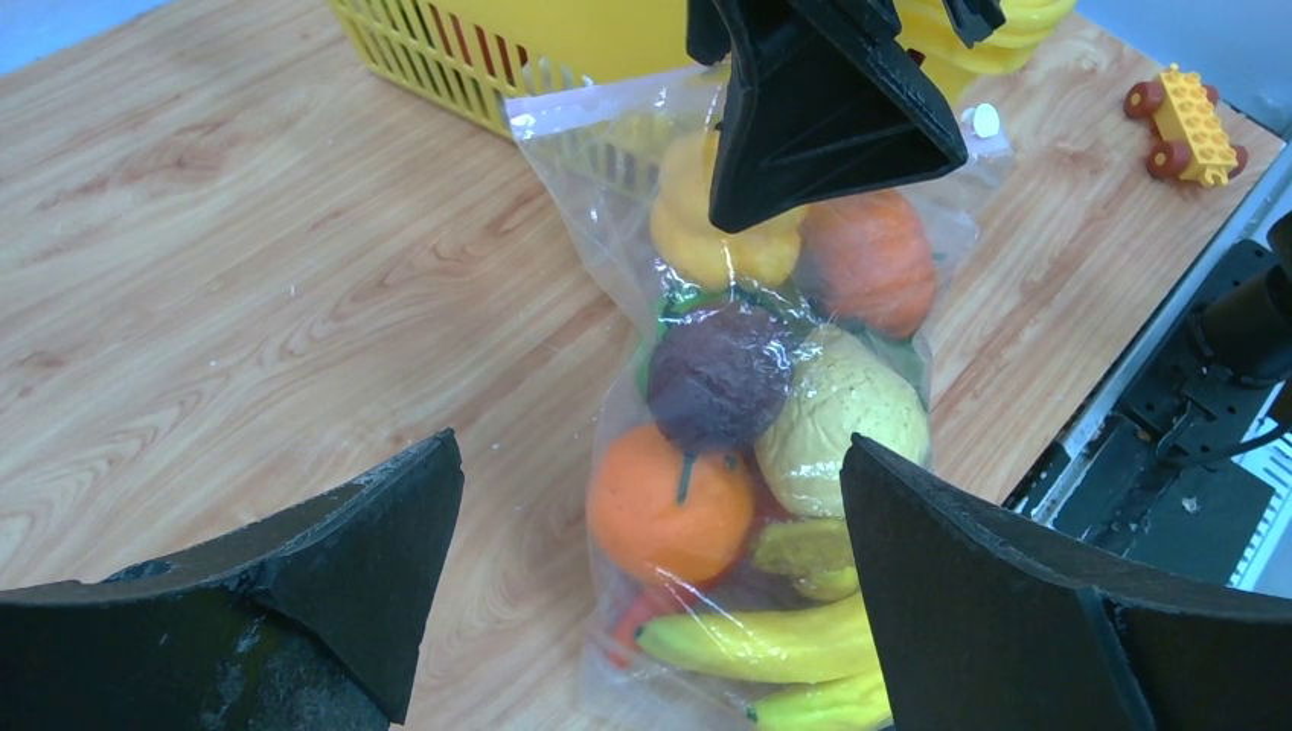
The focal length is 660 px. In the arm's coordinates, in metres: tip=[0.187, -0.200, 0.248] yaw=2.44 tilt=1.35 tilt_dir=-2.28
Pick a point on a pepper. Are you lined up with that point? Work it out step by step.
Pepper: pixel (715, 258)
Going straight down, the gripper lands at: (637, 560)
Error right in the image ≈ 0.029 m
Error up in the image ≈ 0.113 m
Image right, in the arm's axes = (cos(yaw), sin(yaw)) = (cos(2.44), sin(2.44)) = (-0.764, 0.645)
Image up, in the arm's axes = (-sin(yaw), cos(yaw)) = (-0.645, -0.764)
Move = error right × image right + error up × image up = 0.029 × (-0.764, 0.645) + 0.113 × (-0.645, -0.764) = (-0.095, -0.068) m
Target = tip + move = (0.187, -0.200) + (-0.095, -0.068) = (0.092, -0.268) m
Length of the move = √((-0.095)² + (-0.068)²) = 0.117 m
Lined up (within 0.02 m)? 0.117 ≥ 0.02, so no
